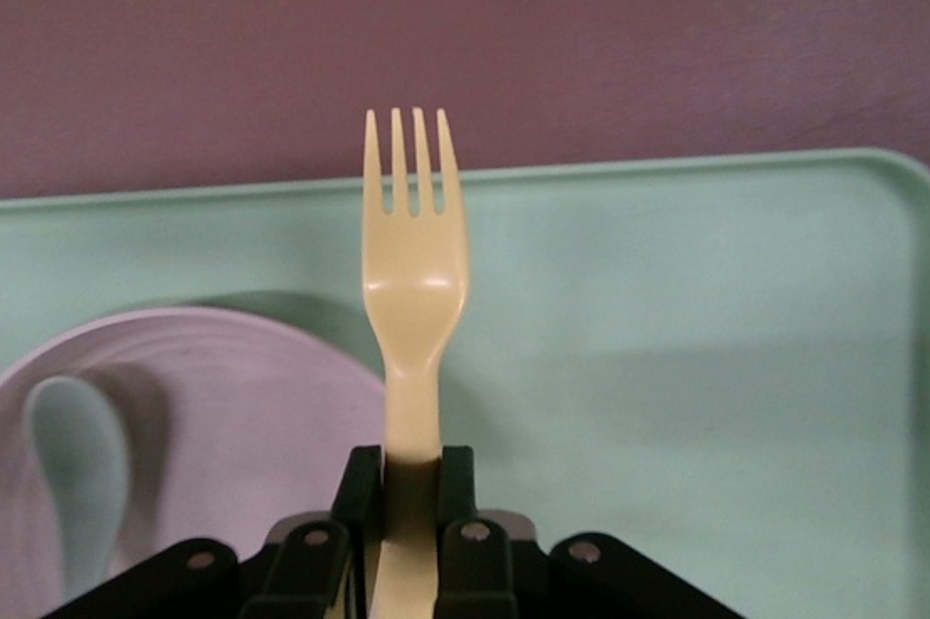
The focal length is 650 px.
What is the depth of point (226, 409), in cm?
24.4
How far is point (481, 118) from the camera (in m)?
0.227
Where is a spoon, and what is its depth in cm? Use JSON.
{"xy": [74, 428], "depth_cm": 23.5}
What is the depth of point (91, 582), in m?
0.236
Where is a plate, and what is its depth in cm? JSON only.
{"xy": [246, 411], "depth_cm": 24.3}
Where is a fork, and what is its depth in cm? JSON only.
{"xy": [414, 241], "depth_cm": 15.3}
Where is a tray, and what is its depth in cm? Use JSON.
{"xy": [703, 367], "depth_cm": 23.1}
